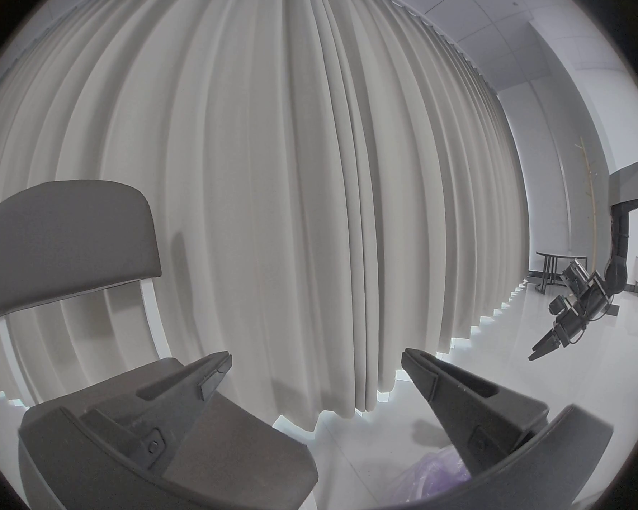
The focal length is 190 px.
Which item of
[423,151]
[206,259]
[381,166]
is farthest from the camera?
[423,151]

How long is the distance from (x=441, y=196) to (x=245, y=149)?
2.370 feet

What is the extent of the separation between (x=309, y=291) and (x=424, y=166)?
65.8cm

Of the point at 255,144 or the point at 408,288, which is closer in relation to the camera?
the point at 255,144

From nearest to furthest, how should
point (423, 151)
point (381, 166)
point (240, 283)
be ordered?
point (240, 283) < point (381, 166) < point (423, 151)

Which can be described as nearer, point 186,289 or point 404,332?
point 186,289

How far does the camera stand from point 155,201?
36.5 centimetres

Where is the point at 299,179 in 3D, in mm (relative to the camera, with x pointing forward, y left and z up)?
(527, 56, 224)

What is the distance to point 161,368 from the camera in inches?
9.34

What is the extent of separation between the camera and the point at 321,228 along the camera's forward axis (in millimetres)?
499

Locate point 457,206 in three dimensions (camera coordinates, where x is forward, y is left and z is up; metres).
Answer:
(0.819, -0.721, 0.254)

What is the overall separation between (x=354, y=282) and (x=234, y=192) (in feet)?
1.29

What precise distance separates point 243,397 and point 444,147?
1249 mm

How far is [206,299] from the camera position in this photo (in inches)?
14.42

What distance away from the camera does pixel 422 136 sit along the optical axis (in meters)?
0.64

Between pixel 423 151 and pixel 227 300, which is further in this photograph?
pixel 423 151

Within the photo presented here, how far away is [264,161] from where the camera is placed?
0.43 metres

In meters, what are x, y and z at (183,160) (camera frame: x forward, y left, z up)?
(0.359, 0.328, 0.237)

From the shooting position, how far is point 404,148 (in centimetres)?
64.8

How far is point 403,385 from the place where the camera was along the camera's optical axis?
26.29 inches

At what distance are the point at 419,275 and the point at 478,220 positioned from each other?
0.65 meters

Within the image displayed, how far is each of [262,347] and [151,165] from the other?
23.50 inches

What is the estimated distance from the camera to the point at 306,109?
474 millimetres
